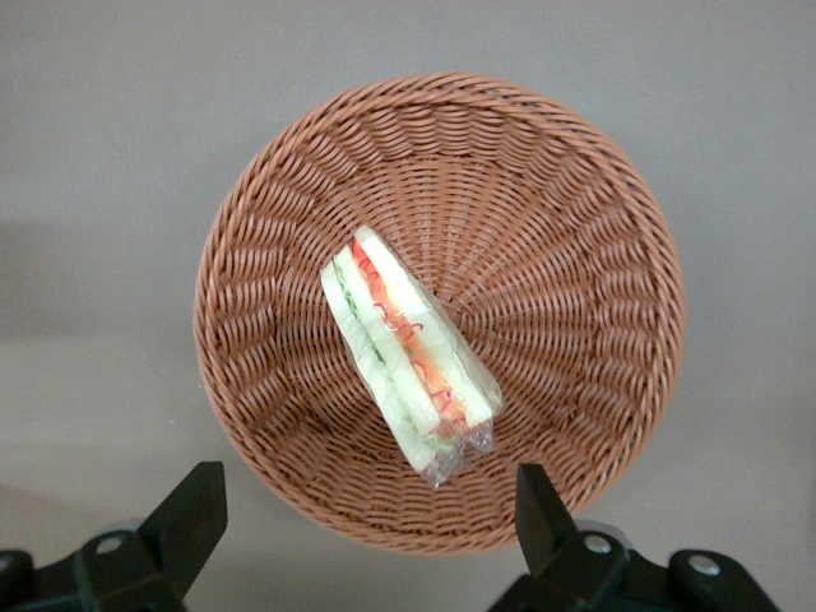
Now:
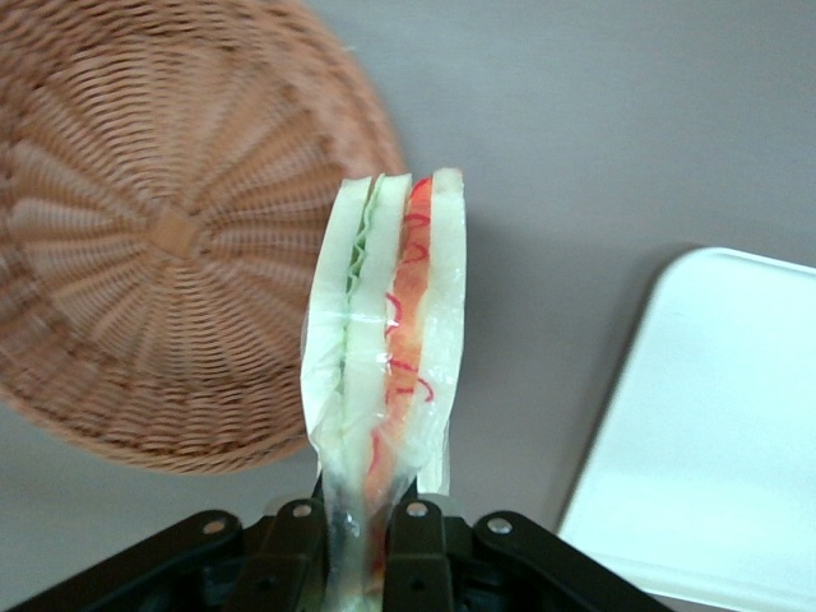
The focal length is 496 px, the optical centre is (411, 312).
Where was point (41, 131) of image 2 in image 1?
[304, 260]
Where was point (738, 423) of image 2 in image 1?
out of view
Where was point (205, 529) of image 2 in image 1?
on the gripper
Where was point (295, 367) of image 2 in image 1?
[555, 423]
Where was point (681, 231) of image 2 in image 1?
out of view
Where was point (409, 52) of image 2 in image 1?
[607, 125]
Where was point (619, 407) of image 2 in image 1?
out of view
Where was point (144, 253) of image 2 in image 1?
hidden
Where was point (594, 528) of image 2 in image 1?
out of view
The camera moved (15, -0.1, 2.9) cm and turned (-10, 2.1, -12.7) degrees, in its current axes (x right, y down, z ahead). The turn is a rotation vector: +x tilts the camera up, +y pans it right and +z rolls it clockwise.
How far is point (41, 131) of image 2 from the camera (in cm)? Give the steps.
In image 1: (304, 260)
Lens distortion: small
Corrected for the turn = (304, 260) rotated by (10, -2.1, 12.7) degrees = (305, 144)
Shift in x = 305 - 41 = 264 px
Pixels from centre = 305 - 411 = -106 px
Depth = (focal length · move right - pixels from centre · move ahead) / shift = (496 · 15 - (-106) · 2.9) / 264 = (7440 - (-307.4)) / 264 = 7747.4 / 264 = 29.3 cm
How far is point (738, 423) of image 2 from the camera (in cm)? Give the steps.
In image 1: out of view, so can't triangulate
Depth by eye ≈ 34.2 cm
